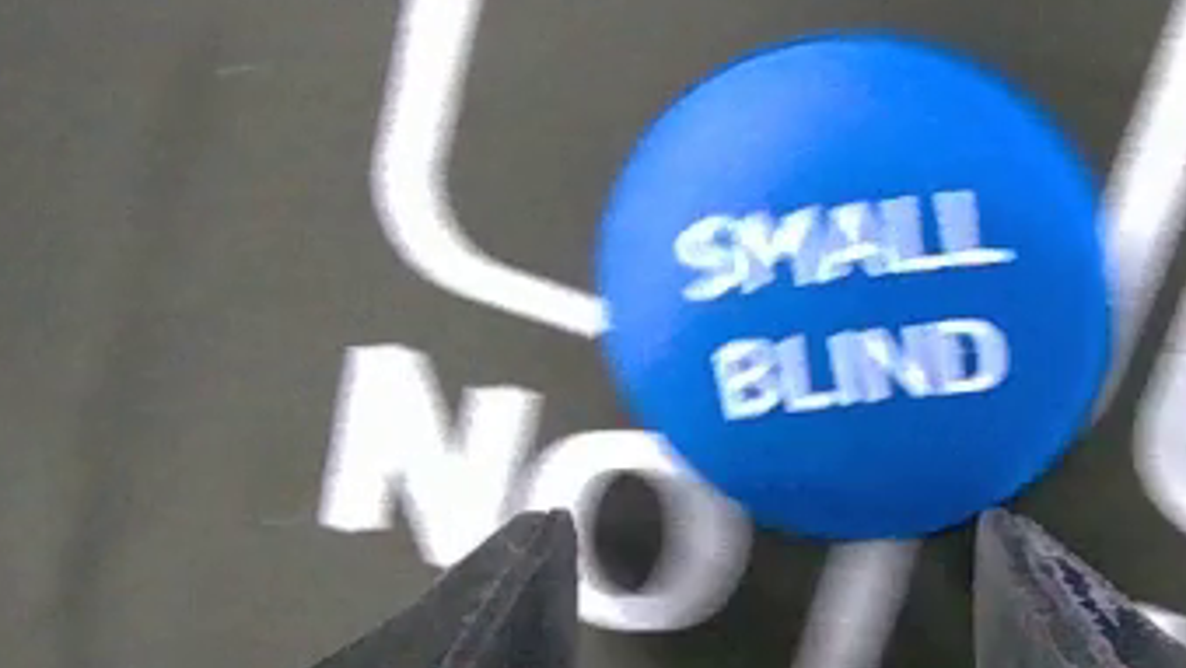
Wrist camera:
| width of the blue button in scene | 4 cm |
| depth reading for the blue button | 13 cm |
